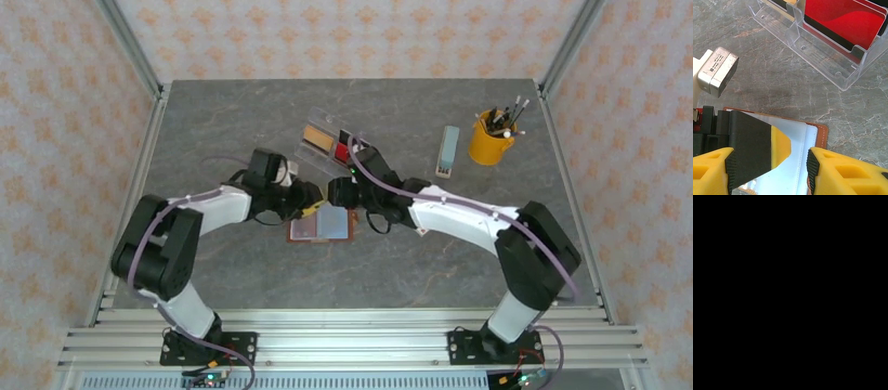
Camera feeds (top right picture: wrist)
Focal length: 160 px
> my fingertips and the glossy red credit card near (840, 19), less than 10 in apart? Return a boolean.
True
